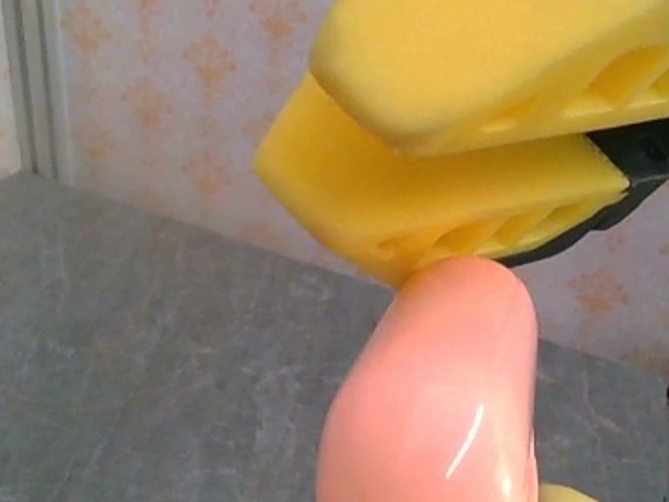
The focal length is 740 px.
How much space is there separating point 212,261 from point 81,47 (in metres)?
0.275

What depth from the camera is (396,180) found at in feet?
0.308

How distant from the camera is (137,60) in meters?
0.779

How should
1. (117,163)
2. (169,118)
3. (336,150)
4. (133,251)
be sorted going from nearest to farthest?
(336,150) → (133,251) → (169,118) → (117,163)

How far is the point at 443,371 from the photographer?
7.0 centimetres

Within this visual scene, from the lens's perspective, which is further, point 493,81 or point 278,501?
point 278,501

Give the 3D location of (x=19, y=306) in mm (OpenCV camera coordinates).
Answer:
(-256, 46, 633)

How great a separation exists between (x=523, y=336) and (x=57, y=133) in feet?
2.752

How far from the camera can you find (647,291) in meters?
0.664

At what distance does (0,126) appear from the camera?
818 millimetres

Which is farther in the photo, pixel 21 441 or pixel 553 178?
pixel 21 441

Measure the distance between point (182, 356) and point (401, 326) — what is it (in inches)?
21.15

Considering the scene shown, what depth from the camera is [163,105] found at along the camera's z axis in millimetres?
791

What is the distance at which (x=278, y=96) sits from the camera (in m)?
0.734

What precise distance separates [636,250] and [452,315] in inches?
24.73

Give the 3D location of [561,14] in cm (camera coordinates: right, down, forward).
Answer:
(2.2, -2.2, 6.8)

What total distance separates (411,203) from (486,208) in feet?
0.041

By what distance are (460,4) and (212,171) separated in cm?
74.8

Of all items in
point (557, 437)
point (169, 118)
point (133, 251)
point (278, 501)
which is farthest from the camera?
point (169, 118)

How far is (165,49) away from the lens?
76.0 centimetres

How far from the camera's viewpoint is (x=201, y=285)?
2.246 ft

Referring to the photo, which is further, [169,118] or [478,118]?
[169,118]

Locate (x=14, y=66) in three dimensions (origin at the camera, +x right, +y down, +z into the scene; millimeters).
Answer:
(-329, -190, 804)
